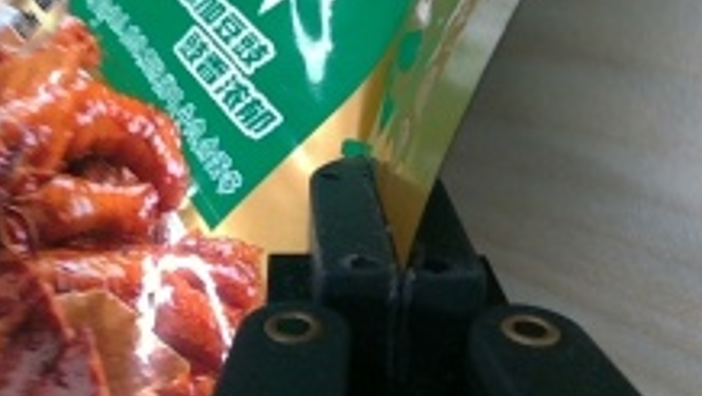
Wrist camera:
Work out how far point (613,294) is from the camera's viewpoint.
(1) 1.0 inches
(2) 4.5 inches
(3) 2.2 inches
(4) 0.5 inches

2

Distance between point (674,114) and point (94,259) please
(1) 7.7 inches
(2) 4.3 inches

2

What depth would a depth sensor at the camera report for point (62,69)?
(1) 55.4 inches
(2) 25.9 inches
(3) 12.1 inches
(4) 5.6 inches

4

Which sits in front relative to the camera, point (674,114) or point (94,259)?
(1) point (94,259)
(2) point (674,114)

2

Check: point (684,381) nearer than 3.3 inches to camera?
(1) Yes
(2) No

2

